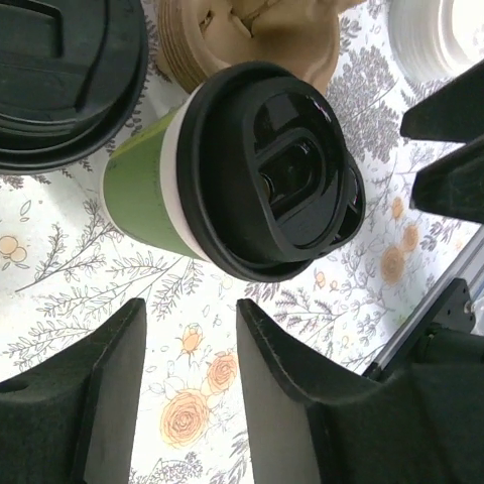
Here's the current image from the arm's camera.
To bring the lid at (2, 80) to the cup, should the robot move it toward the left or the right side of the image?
right
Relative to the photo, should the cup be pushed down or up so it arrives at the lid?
up
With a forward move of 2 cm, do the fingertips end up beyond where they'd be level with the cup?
no
